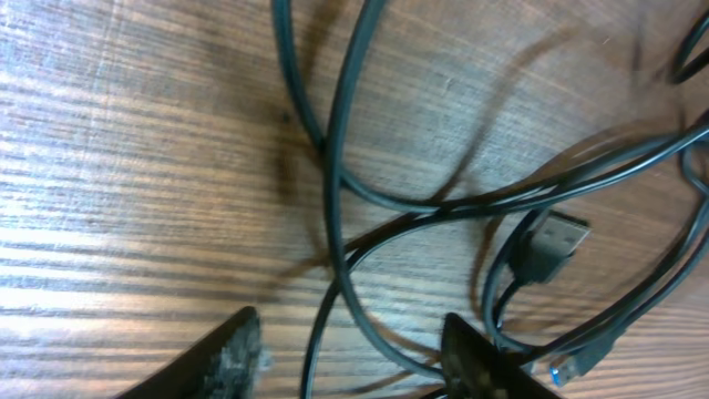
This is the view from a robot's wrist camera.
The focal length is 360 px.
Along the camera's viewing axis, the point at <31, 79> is 0.067 m out.
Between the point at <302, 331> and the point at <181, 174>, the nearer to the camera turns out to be the point at <181, 174>.
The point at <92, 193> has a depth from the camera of 0.078 m.
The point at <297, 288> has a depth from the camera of 0.109 m.
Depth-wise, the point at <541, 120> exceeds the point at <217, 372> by 0.050 m.
